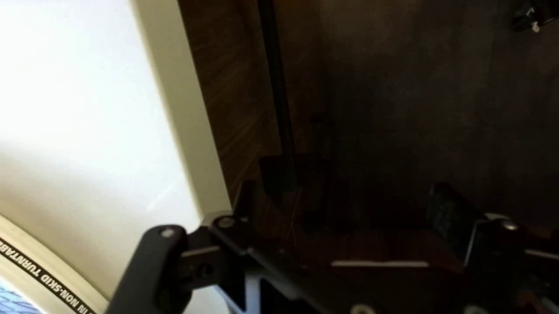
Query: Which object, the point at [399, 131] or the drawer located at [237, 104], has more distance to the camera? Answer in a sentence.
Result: The more distant is the point at [399, 131].
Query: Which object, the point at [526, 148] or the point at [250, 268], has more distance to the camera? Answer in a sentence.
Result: The more distant is the point at [526, 148].
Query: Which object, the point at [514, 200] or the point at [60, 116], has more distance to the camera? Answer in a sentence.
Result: The more distant is the point at [514, 200].
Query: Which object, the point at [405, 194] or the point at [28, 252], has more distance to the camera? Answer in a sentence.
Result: The more distant is the point at [405, 194].
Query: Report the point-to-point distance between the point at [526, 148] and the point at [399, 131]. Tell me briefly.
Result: Around 14.7 in, point to point.
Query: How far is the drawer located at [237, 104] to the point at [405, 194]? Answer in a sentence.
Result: My estimate is 40.3 in.
